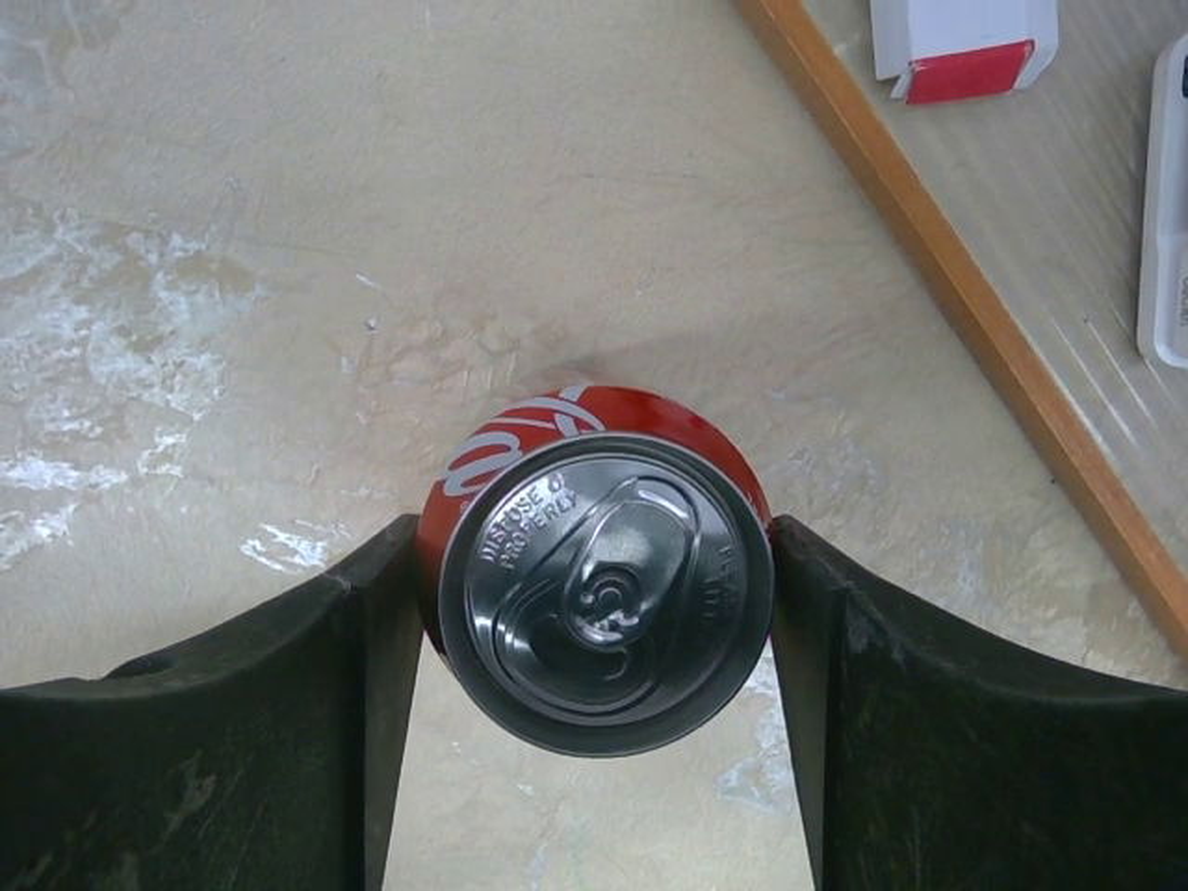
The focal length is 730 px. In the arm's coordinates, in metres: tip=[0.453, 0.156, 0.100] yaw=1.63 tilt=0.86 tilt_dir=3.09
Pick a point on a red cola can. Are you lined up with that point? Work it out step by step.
Red cola can: pixel (591, 533)
Spot straight below the gripper: (600, 532)
Error right in the picture ≈ -0.006 m
Error up in the picture ≈ 0.004 m
Picture right, in the arm's axes = (cos(yaw), sin(yaw)) = (cos(1.63), sin(1.63)) = (-0.059, 0.998)
Picture up, in the arm's axes = (-sin(yaw), cos(yaw)) = (-0.998, -0.059)
Move = error right * picture right + error up * picture up = -0.006 * (-0.059, 0.998) + 0.004 * (-0.998, -0.059) = (-0.004, -0.006) m
Goal = tip + move = (0.453, 0.156) + (-0.004, -0.006) = (0.449, 0.150) m
Length of the move = sqrt((-0.004)^2 + (-0.006)^2) = 0.007 m
Lined up (within 0.02 m)? 0.007 < 0.02, so yes
